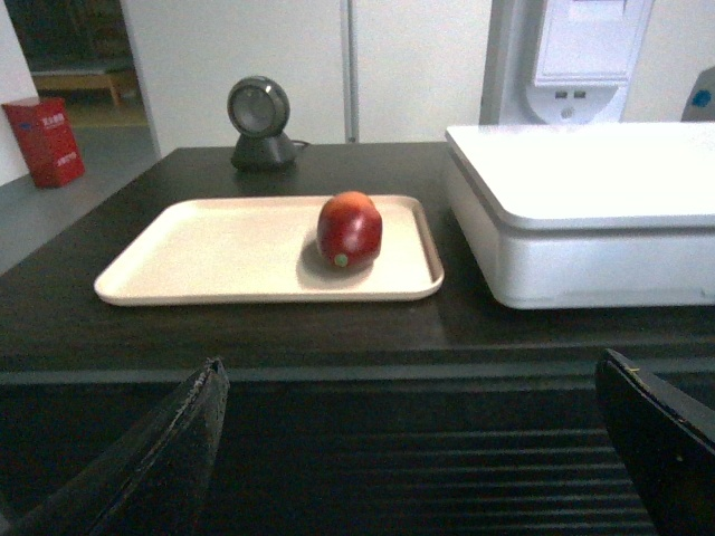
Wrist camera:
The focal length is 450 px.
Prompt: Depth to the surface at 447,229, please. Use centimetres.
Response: 48.8 centimetres or so.

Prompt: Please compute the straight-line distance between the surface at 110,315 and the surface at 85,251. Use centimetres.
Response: It's about 14.6 centimetres.

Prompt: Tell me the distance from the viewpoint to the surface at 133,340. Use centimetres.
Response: The camera is 34.0 centimetres from the surface at 133,340.

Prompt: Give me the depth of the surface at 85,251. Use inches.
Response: Maybe 18.5 inches.

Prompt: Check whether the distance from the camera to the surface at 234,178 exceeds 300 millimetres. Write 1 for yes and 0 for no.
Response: 1

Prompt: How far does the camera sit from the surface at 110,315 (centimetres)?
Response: Estimated at 36.8 centimetres.

